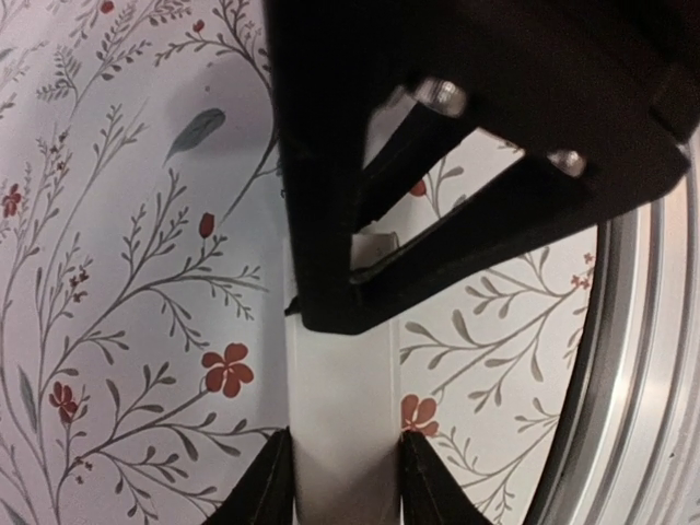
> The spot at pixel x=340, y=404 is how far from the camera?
8.7 centimetres.
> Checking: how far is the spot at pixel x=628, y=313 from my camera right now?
12.1 centimetres.
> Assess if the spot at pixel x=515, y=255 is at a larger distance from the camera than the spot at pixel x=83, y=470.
No.
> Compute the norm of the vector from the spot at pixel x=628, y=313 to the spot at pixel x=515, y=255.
10.3 centimetres.
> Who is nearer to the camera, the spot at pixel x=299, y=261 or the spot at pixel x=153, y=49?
The spot at pixel x=299, y=261.
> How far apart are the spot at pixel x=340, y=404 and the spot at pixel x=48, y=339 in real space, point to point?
11.7 centimetres.
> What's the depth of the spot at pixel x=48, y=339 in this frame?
11.1 centimetres.
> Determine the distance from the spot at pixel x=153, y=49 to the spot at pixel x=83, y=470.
17.3 centimetres.
